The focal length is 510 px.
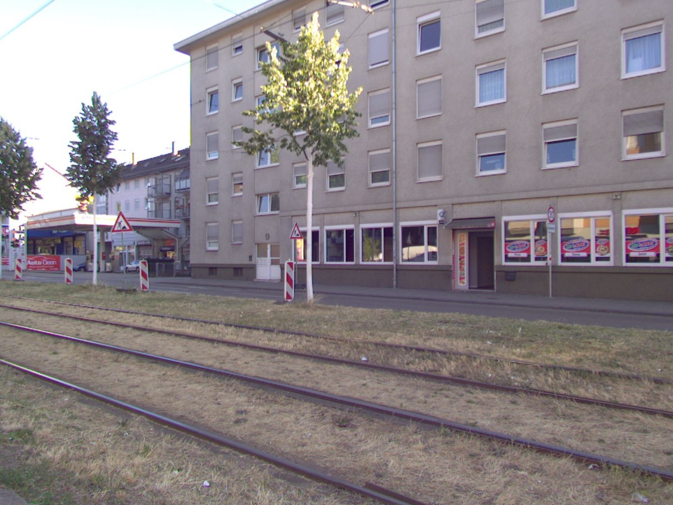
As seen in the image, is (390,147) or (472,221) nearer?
(472,221)

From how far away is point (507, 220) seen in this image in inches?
797

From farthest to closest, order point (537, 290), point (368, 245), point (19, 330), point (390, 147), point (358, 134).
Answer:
1. point (368, 245)
2. point (390, 147)
3. point (537, 290)
4. point (358, 134)
5. point (19, 330)

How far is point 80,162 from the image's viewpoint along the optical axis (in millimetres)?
18452

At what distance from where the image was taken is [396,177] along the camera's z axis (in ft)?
75.3

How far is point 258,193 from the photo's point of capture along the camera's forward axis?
28.2m

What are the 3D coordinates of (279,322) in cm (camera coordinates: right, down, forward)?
(-121, 144, 1070)

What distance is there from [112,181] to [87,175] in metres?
1.17

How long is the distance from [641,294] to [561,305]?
307 cm

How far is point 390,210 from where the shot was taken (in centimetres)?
2327

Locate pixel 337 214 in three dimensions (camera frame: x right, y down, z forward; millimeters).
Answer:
(47, -1790, 24904)

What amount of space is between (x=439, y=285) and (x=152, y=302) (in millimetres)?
11803

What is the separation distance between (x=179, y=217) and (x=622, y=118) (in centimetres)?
4815

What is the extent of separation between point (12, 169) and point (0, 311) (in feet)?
48.8

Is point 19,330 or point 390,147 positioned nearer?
point 19,330

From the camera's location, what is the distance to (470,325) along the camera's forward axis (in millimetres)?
10224

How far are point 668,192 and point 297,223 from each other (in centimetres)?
1563

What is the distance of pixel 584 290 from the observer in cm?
1866

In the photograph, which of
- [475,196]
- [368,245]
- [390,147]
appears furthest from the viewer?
[368,245]

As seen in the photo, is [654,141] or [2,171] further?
[2,171]

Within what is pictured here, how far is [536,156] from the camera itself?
63.9ft

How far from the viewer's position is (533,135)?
64.3 feet

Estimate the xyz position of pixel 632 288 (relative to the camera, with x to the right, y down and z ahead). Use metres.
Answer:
(9.80, 1.16, 17.80)
